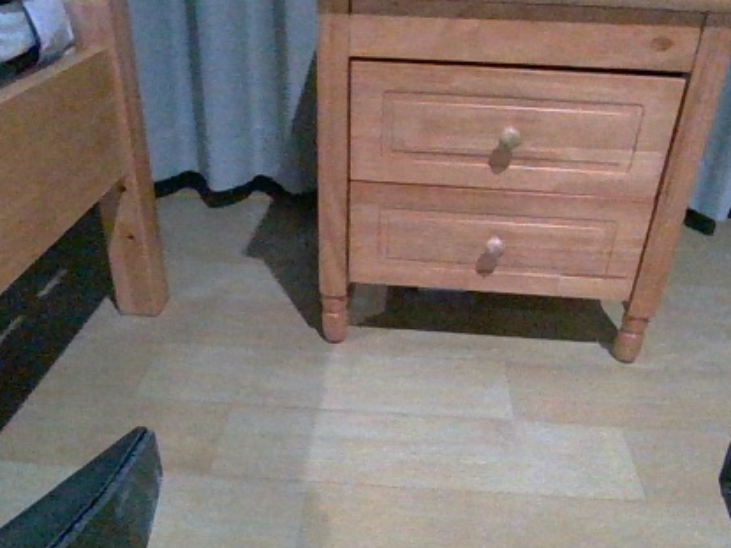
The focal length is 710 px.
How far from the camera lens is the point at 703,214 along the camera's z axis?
128.9 cm

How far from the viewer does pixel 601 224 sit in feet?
2.831

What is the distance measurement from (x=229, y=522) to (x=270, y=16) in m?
0.798

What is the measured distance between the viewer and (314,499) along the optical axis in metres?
0.735

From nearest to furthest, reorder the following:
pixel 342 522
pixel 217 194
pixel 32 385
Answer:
pixel 342 522 → pixel 32 385 → pixel 217 194

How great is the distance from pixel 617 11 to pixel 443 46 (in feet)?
0.604

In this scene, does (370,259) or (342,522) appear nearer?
(342,522)

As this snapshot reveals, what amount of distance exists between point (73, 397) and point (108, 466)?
33.98 inches

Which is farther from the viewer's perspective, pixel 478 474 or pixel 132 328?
pixel 132 328

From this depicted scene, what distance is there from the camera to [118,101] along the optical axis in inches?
33.51

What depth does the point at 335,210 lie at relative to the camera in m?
0.887

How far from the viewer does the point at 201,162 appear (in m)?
1.270

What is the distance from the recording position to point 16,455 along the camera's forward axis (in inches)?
30.45

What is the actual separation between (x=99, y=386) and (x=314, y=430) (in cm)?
28.8

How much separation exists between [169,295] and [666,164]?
2.410ft

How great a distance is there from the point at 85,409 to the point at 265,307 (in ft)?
1.033

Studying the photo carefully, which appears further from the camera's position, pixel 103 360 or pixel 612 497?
pixel 103 360

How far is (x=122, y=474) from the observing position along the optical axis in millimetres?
86

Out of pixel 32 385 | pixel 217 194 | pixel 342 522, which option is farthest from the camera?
pixel 217 194

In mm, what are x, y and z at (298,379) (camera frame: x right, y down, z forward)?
(-88, 140, 922)

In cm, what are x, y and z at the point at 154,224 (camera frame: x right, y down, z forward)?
(-29.2, -6.7, 97.9)

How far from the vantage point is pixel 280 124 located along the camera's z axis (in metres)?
1.234

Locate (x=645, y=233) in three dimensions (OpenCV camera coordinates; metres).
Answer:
(0.343, -0.049, 0.859)
